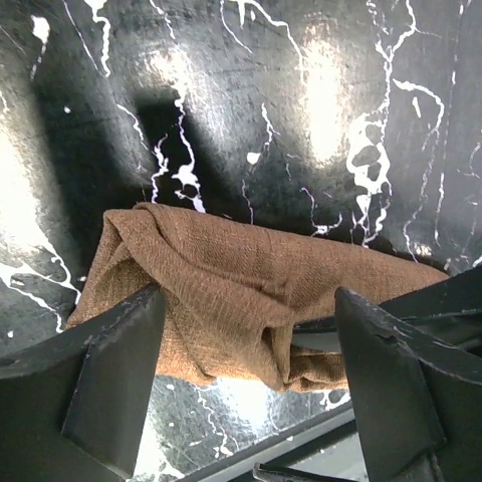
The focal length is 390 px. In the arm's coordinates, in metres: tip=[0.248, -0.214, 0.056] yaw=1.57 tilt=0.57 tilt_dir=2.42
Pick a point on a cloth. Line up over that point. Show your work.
Cloth: at (239, 281)
Going straight down, the gripper lands at: (252, 295)
Error right in the image ≈ 0.000 m
Error up in the image ≈ -0.001 m
Image right, in the arm's axes = (cos(yaw), sin(yaw)) = (cos(1.57), sin(1.57)) = (0.001, 1.000)
Image up, in the arm's axes = (-sin(yaw), cos(yaw)) = (-1.000, 0.001)
Move = error right × image right + error up × image up = 0.000 × (0.001, 1.000) + (-0.001) × (-1.000, 0.001) = (0.001, 0.000) m
New position = tip + move = (0.248, -0.214) + (0.001, 0.000) = (0.249, -0.214) m
Distance to move = √(0.001² + 0.000²) = 0.001 m
Lined up before moving (within 0.02 m)? 0.001 < 0.02, so yes
